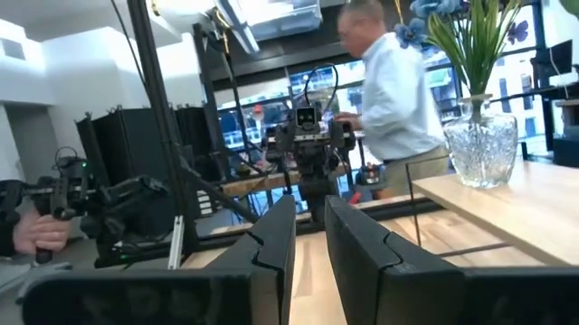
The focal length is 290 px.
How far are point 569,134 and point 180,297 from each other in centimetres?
400.0

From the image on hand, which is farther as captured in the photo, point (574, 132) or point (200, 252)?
point (574, 132)

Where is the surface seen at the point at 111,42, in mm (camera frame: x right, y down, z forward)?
(-2276, -1510, 3762)

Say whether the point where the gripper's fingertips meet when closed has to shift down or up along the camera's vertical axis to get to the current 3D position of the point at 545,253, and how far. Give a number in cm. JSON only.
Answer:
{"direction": "down", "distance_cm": 5.5}

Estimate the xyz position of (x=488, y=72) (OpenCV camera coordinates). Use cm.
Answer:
(26.6, -11.6, 38.7)

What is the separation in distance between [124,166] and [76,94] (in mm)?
1336

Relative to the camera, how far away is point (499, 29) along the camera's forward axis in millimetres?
373

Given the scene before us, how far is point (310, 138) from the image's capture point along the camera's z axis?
60.9 cm

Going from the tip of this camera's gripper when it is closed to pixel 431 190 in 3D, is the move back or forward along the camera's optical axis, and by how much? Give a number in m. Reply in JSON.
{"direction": "forward", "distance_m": 0.333}

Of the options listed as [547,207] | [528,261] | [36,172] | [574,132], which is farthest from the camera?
[36,172]

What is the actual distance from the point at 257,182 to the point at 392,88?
0.966 metres

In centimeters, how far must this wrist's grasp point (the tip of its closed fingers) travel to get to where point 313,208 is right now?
67.3

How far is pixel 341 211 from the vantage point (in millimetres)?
88

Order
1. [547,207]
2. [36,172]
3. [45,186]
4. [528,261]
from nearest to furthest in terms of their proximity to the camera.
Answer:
1. [547,207]
2. [528,261]
3. [45,186]
4. [36,172]

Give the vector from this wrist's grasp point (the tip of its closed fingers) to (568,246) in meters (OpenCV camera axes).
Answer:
(0.208, 0.049, 0.118)

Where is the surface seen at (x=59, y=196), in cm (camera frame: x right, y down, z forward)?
(-56.2, 9.1, 71.5)

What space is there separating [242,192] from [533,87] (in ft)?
13.780

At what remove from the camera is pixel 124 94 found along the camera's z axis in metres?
3.797

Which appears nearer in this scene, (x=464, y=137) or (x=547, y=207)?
(x=547, y=207)

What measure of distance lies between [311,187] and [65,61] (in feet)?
14.531

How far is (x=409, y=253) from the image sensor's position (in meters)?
0.062

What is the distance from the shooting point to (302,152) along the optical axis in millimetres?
614

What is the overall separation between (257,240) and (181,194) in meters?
0.757

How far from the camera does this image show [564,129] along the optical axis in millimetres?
3060

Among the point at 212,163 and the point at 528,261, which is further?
the point at 212,163

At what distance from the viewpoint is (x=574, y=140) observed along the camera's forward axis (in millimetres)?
2711

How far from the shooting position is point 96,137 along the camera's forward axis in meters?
3.588
